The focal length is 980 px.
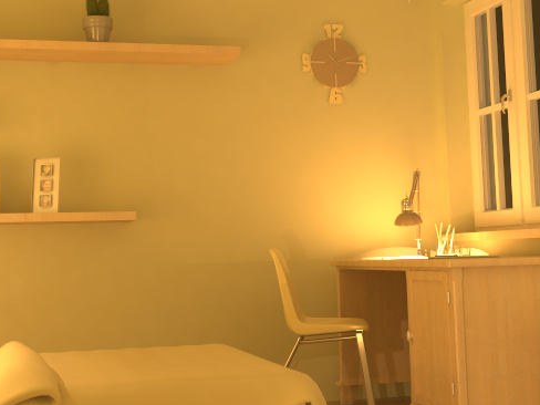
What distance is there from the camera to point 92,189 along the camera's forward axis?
4847mm

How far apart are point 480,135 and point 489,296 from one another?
5.44ft

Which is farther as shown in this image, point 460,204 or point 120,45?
point 460,204

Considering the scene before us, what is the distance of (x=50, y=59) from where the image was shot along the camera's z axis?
4.77 metres

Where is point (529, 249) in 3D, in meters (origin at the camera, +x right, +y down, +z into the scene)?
(1.19, 0.21, 4.50)

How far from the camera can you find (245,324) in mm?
5012

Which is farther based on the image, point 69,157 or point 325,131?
point 325,131

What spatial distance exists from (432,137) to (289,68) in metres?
0.88

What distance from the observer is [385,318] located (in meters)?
5.03

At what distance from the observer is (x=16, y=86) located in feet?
15.7

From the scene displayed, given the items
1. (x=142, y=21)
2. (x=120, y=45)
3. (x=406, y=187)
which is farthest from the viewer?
(x=406, y=187)

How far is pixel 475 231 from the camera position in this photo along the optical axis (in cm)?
532

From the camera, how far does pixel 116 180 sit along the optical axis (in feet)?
16.0

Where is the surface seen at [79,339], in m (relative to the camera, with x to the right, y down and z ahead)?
(-0.92, 0.66, 4.79)

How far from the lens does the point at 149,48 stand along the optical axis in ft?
15.3

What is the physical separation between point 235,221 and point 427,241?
107 cm

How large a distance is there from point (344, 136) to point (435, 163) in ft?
1.76

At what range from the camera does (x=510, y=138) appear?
4883 millimetres

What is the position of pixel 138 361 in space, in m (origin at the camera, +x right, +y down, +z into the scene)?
(-0.43, 0.52, 3.25)

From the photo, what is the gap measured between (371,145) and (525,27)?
102cm

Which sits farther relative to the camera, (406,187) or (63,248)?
(406,187)

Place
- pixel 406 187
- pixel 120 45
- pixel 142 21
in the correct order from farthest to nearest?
1. pixel 406 187
2. pixel 142 21
3. pixel 120 45

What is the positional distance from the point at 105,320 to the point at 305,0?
196 centimetres
